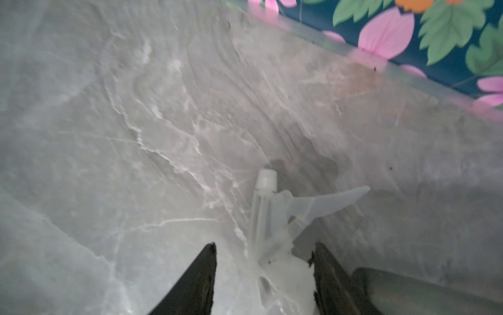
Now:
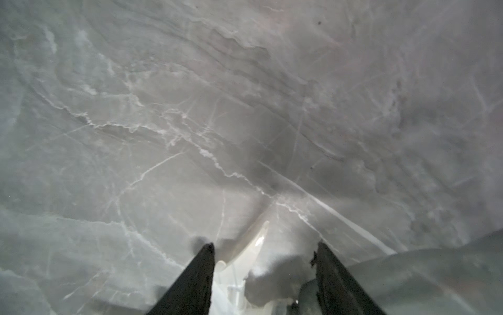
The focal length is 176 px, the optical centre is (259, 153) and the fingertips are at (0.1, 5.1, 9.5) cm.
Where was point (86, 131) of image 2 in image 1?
[130, 147]
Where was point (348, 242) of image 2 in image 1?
out of view
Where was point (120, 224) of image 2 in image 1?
[110, 264]
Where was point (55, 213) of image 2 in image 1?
[45, 212]
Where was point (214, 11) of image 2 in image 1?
[302, 109]
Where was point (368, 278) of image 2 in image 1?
out of view
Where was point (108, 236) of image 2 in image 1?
[87, 271]
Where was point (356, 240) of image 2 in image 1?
out of view
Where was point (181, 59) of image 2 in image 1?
[256, 132]
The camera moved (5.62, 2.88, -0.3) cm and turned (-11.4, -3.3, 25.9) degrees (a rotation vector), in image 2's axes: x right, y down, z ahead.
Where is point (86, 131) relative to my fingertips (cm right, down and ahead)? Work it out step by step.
Same point in image 1: (130, 147)
Lens distortion: small
With the camera's turn undone = (130, 147) rotated by (11.4, 3.3, -25.9) degrees = (148, 166)
Disparity in x = 148 - 86 = 62 px
Pixels from centre = 148 - 259 = -111 px
Depth = (focal length * move right - pixels from centre * move ahead) / disparity = (176 * 5.62 - (-111) * (-0.3)) / 62 = (989.12 - 33.3) / 62 = 955.82 / 62 = 15.4 cm
Right of the camera = (x - centre x) * depth / focal length = (86 - 259) * 15.4 / 176 = -15.1 cm
Down from the camera = (y - centre y) * depth / focal length = (131 - 153) * 15.4 / 176 = -1.9 cm
Offset = (right, down, depth) - fingertips = (-15.1, -1.9, 15.4) - (0.1, 5.1, 9.5) = (-15.2, -7.0, 5.9) cm
Between the fingers? no
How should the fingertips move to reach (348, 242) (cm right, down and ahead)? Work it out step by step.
Same point in image 1: out of view, so can't triangulate
Depth by eye ~ 13.1 cm
Right of the camera ~ 6.6 cm
Down from the camera ~ 6.2 cm
Offset = (right, down, depth) - fingertips = (6.6, 6.2, 13.1) - (0.1, 5.1, 9.5) = (6.5, 1.1, 3.6) cm
Between the fingers? no
